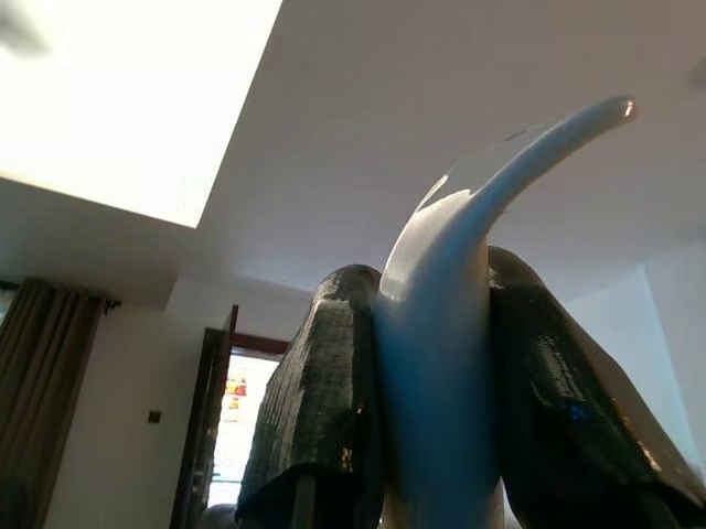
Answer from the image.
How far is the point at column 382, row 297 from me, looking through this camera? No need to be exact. around 0.07 meters
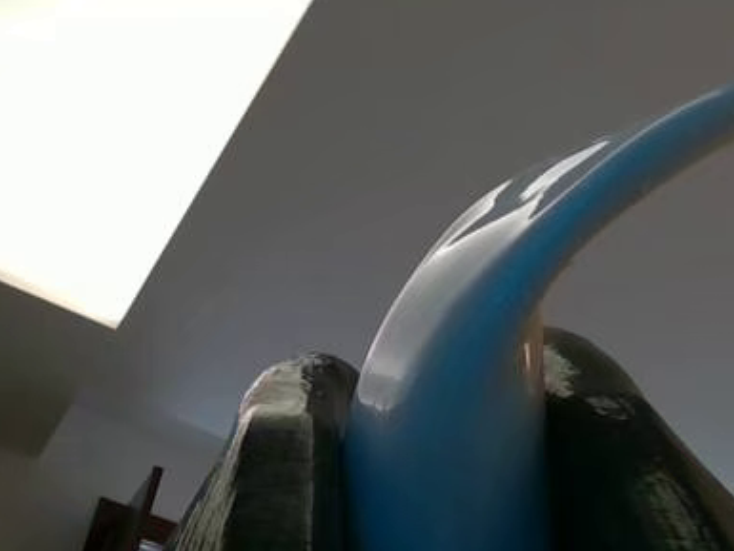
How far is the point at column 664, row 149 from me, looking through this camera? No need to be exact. around 0.07 meters
